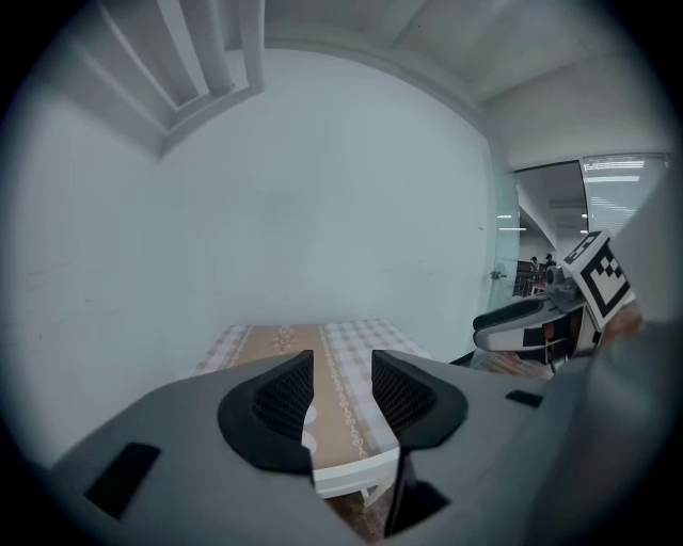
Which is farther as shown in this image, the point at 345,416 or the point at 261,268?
the point at 261,268

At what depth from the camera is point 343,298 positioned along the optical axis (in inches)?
33.50

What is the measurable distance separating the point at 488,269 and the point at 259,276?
6.492ft

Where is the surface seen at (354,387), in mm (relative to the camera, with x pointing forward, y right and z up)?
(378, 29, -307)

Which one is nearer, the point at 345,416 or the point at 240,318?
the point at 345,416

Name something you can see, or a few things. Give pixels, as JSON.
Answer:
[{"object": "rail", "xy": [358, 476]}]

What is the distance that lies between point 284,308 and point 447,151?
1.611 meters

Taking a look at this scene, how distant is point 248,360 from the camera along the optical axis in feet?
1.416

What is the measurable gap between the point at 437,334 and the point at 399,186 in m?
1.138

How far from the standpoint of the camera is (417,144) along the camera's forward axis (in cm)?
87.7

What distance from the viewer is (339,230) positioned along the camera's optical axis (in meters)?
0.802

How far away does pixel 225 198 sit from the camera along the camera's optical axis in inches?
24.19

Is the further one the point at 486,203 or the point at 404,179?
the point at 486,203

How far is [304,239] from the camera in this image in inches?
29.69

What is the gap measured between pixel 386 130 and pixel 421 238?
2.385ft

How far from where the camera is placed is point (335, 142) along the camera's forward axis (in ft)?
2.373

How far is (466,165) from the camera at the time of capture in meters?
1.061

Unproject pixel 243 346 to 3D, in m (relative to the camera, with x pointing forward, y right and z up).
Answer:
(0.504, -0.363, -0.267)
